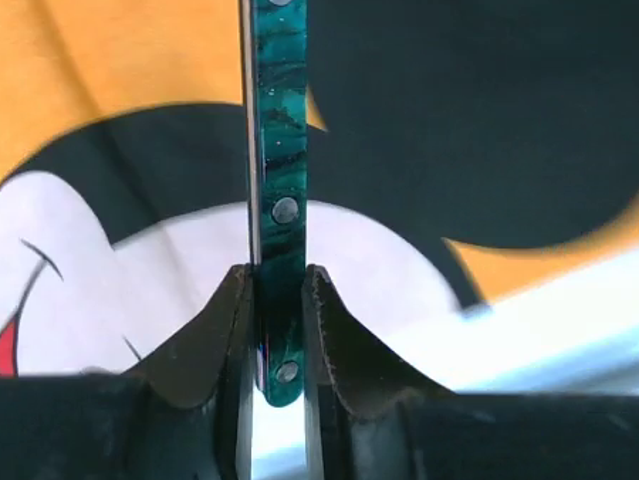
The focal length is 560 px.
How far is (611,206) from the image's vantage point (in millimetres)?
232

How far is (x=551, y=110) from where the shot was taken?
0.724 feet

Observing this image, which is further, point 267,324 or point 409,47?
point 409,47

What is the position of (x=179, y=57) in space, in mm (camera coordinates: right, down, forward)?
(-57, -74, 218)

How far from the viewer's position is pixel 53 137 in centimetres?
22.8

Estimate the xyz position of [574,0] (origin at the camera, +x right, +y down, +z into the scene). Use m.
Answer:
(0.095, -0.089, 0.208)

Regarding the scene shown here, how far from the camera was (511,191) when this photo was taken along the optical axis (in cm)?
23.1

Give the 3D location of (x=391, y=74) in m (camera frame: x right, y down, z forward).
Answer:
(0.028, -0.065, 0.218)

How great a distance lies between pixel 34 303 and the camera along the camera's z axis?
255mm

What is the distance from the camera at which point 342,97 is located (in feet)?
0.726

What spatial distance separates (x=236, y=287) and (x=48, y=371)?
0.192 meters

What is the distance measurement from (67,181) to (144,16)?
0.079 m

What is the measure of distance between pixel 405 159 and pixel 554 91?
6.2 cm

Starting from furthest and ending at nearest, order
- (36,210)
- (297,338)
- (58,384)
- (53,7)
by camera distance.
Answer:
(36,210)
(53,7)
(297,338)
(58,384)

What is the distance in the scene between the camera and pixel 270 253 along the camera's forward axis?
123 mm

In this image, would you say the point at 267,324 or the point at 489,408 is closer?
the point at 489,408

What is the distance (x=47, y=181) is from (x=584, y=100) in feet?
0.737

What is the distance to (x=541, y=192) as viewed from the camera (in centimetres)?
23.1

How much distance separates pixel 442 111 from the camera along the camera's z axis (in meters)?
0.222

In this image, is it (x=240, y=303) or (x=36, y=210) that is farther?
(x=36, y=210)

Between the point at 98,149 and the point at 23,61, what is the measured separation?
0.156ft

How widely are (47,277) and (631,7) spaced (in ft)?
0.875

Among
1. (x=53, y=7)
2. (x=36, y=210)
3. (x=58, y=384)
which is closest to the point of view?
(x=58, y=384)
